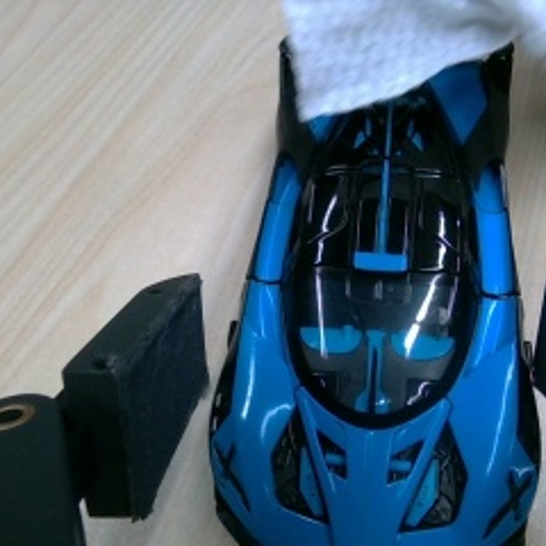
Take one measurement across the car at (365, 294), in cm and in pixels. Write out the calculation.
True size: about 6.1 cm
Edge pixels: (244, 294), (517, 294)
Apparent size = 517 - 244 = 273 px
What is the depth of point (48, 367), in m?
0.136
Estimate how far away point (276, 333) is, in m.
0.111
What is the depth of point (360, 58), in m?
0.106
